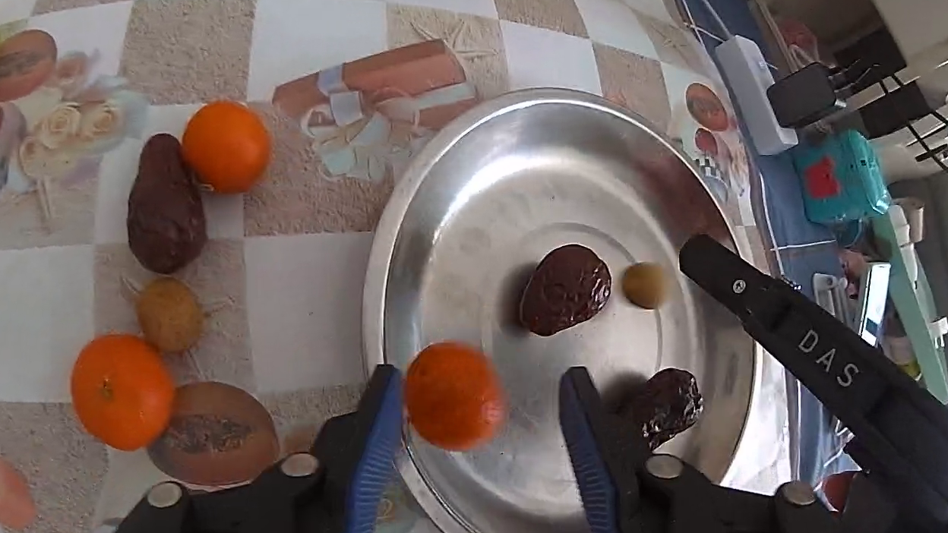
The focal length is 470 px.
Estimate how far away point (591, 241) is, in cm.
24.9
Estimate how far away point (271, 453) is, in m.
0.156
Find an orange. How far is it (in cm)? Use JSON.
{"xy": [225, 143], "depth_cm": 14.7}
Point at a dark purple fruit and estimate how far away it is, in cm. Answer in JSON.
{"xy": [567, 290], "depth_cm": 20.0}
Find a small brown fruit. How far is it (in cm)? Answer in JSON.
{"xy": [170, 314], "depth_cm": 13.4}
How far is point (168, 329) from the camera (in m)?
0.133
